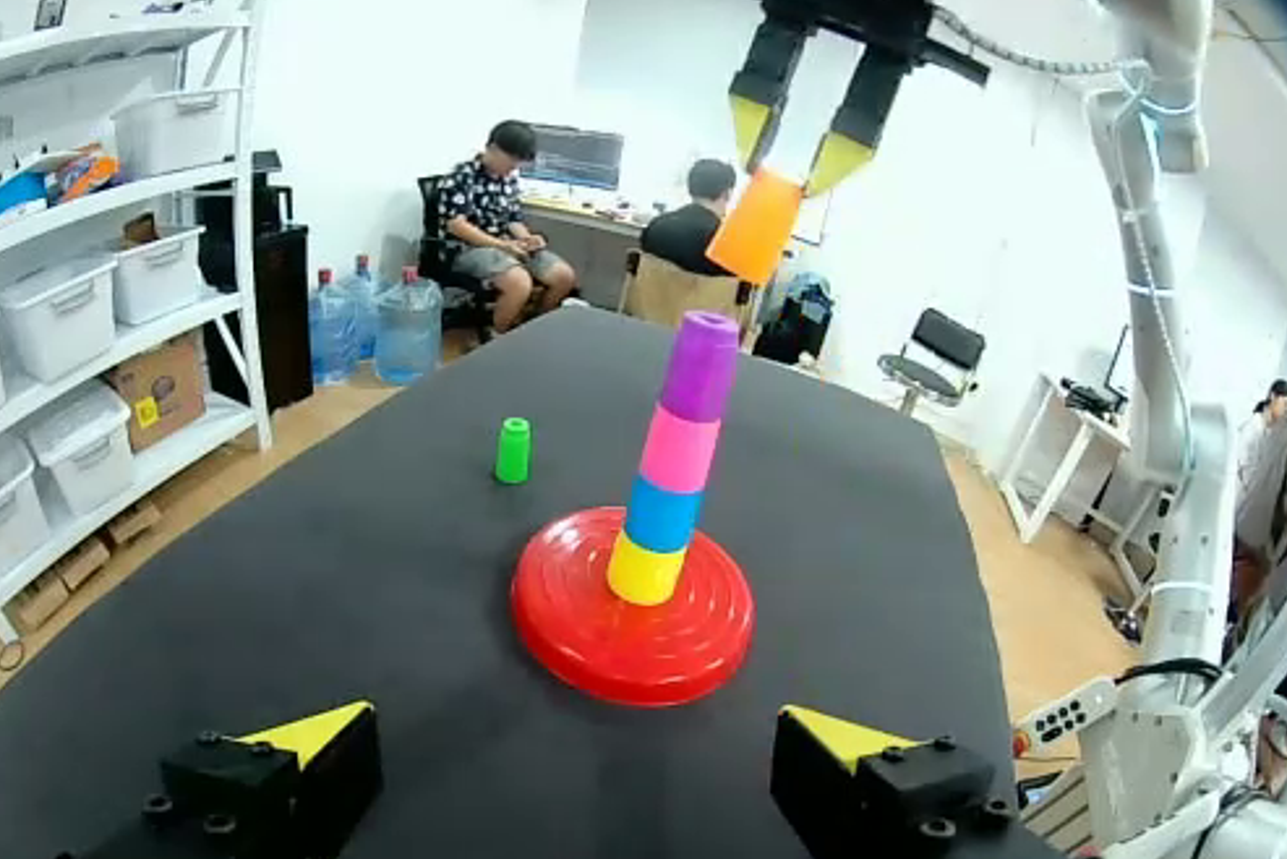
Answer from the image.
Question: Going straight to the green cylinder located at <515, 429> from the orange cylinder located at <753, 233>, does the wrist move toward the image's right or left side?
a. left
b. right
Answer: a. left

Question: A pointer held at the green cylinder located at <515, 429> should indicate the orange cylinder located at <753, 233>. Which way in the image does it aim horizontally, left or right?
a. right
b. left
Answer: a. right

Question: Turn the image a quarter turn anticlockwise: which of the orange cylinder located at <753, 233> or the green cylinder located at <515, 429> is then nearer the left-hand edge?
a. the green cylinder
b. the orange cylinder
Answer: b. the orange cylinder

Question: After exchanging the positions of the orange cylinder located at <753, 233> and the green cylinder located at <515, 429>, would the camera see the green cylinder located at <515, 429> as the more distant of the two?
a. no
b. yes
Answer: a. no

